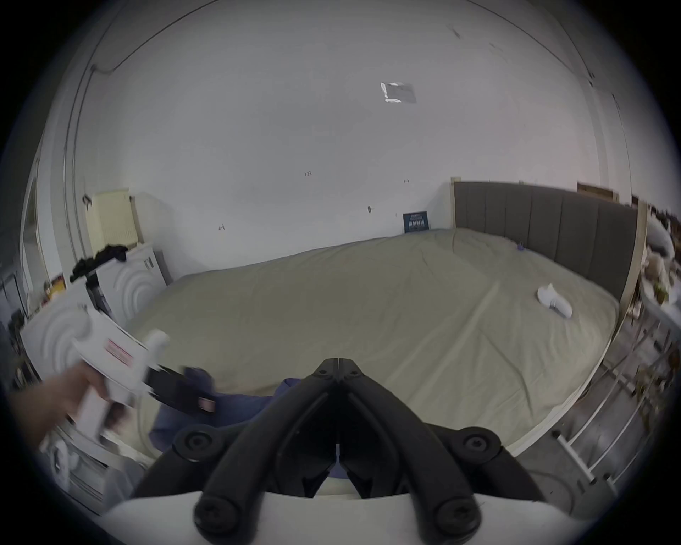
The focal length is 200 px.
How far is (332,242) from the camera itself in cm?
126.5

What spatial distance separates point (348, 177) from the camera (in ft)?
3.72

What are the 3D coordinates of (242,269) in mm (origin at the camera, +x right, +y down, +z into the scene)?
(-567, -21, 1081)

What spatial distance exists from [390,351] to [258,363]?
290 mm

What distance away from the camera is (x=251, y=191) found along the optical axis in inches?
43.60

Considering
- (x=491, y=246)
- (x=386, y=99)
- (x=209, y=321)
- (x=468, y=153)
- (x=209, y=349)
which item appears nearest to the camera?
(x=209, y=349)

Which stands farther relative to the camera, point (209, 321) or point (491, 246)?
point (491, 246)

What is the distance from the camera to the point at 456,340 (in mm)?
363

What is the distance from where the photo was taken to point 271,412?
59 mm

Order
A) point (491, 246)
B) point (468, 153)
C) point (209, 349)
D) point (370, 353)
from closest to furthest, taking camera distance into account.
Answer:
point (370, 353)
point (209, 349)
point (491, 246)
point (468, 153)

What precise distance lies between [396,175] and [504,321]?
106.5 centimetres

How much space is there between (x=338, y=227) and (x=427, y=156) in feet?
2.50

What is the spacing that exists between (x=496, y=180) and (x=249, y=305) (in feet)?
6.00

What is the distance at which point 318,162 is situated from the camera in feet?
3.56

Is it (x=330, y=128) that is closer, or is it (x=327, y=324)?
(x=327, y=324)

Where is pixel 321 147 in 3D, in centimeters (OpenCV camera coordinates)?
(-11.7, -74.7, 105.2)

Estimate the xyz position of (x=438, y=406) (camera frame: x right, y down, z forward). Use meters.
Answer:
(0.154, 0.210, 0.247)

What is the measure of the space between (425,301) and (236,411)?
0.49 metres

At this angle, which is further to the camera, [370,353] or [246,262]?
[246,262]

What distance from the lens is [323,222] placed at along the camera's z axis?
1.22m

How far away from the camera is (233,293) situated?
0.77 meters

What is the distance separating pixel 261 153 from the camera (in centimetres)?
102.9

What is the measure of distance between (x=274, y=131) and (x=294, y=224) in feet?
1.99
